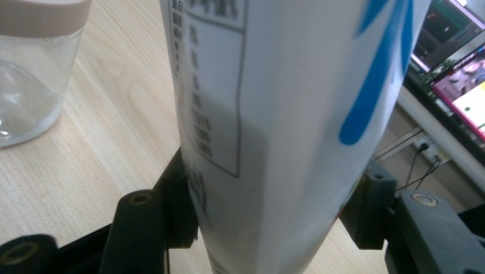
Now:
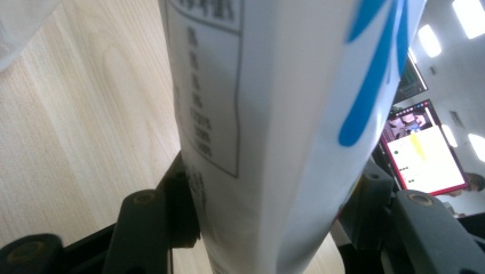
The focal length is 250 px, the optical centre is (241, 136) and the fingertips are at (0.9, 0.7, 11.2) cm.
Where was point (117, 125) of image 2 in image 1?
[150, 146]
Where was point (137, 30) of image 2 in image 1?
[153, 63]
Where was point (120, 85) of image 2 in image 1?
[147, 112]
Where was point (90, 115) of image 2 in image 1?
[126, 143]
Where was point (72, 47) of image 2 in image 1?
[102, 92]
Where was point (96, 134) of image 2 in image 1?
[134, 157]
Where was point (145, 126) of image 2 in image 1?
[175, 142]
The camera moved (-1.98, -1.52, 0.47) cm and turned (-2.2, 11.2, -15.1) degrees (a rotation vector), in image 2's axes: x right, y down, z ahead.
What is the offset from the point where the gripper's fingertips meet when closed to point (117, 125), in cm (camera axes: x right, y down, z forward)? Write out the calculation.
Same point in image 1: (150, 146)
Lens distortion: small
Without the rotation = (150, 146) rotated by (2.2, -11.2, 15.1) degrees = (92, 104)
Shift in x = 92 − 117 = -25 px
Pixels from centre = 92 − 241 = -149 px
Depth = (focal length × move right − pixels from centre × move ahead) ÷ shift = (250 × (-1.98) − (-149) × 0.47) ÷ (-25) = (-495 − (-70.03)) ÷ (-25) = -424.97 ÷ (-25) = 17.0 cm
Right of the camera ≈ -8.6 cm
Down from the camera ≈ -0.8 cm
Offset = (right, down, depth) − fingertips = (-8.6, -0.8, 17.0) − (0.9, 0.7, 11.2) = (-9.5, -1.5, 5.8) cm
Would the fingertips close on that exact spot? no
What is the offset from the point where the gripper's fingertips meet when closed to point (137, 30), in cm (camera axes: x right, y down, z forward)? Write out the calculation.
Same point in image 1: (153, 63)
Lens distortion: small
Without the rotation = (153, 63) rotated by (2.2, -11.2, 15.1) degrees = (119, 16)
Shift in x = 119 − 137 = -18 px
Pixels from centre = 119 − 241 = -122 px
Depth = (focal length × move right − pixels from centre × move ahead) ÷ shift = (250 × (-1.98) − (-122) × 0.47) ÷ (-18) = (-495 − (-57.34)) ÷ (-18) = -437.66 ÷ (-18) = 24.3 cm
Right of the camera ≈ -10.2 cm
Down from the camera ≈ -10.5 cm
Offset = (right, down, depth) − fingertips = (-10.2, -10.5, 24.3) − (0.9, 0.7, 11.2) = (-11.1, -11.2, 13.1) cm
Would the fingertips close on that exact spot? no
